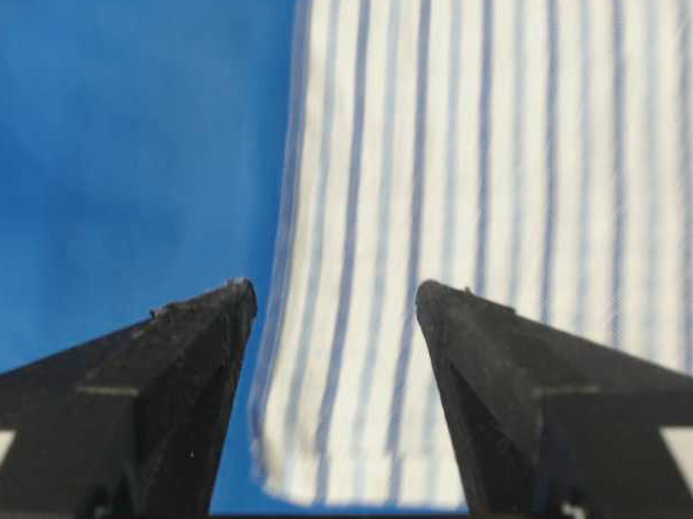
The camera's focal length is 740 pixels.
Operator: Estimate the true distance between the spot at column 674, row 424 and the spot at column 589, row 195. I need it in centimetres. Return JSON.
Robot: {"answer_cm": 23.6}
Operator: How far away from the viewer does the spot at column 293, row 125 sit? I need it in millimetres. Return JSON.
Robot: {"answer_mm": 313}
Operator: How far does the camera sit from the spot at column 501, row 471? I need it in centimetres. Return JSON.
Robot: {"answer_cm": 11.4}
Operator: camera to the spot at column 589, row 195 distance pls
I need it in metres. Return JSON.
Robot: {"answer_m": 0.299}
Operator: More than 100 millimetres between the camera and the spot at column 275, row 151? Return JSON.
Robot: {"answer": true}
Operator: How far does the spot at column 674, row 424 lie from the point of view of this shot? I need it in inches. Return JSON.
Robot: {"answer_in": 3.0}
